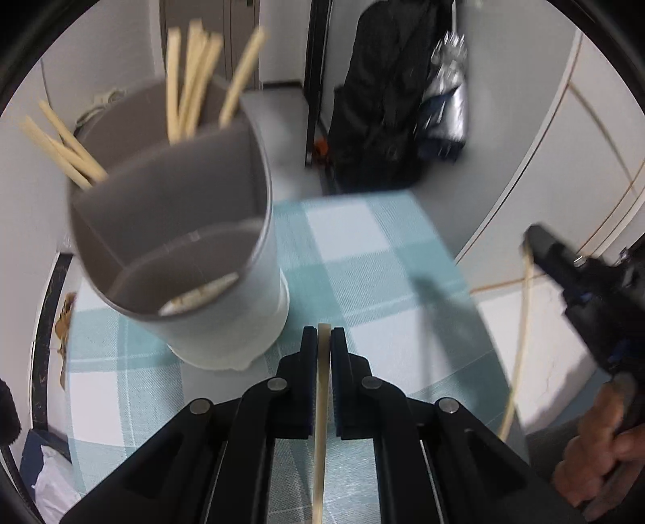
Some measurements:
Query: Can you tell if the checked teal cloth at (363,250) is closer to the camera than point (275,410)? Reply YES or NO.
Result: NO
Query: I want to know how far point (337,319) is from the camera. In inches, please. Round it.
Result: 9 in
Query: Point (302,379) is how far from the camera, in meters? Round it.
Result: 0.08 m
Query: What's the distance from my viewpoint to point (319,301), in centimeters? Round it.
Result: 24 cm
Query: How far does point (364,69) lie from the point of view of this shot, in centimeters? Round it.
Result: 29 cm
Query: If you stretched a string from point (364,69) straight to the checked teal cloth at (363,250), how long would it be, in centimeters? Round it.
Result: 29 cm
